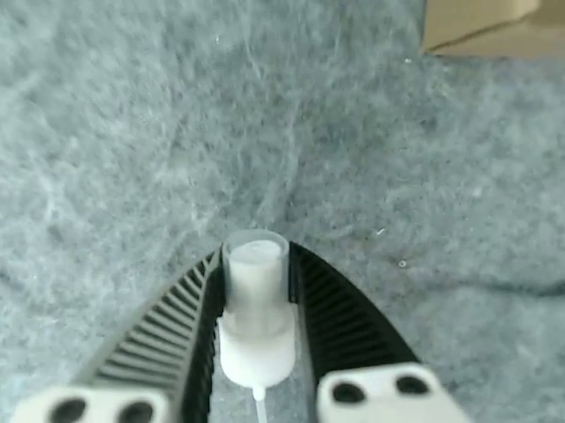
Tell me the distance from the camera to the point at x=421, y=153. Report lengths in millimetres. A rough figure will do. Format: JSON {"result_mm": 146}
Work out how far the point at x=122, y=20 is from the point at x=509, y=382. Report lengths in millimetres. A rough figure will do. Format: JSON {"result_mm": 203}
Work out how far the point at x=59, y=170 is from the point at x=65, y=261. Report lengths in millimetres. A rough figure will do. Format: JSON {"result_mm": 34}
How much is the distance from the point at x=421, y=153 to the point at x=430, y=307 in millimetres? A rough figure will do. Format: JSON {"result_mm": 61}
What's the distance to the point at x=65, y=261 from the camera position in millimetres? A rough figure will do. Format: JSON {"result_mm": 149}
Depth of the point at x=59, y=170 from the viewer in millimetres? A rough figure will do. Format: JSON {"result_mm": 143}
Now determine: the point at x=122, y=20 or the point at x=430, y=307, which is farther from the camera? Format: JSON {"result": "point at x=430, y=307"}
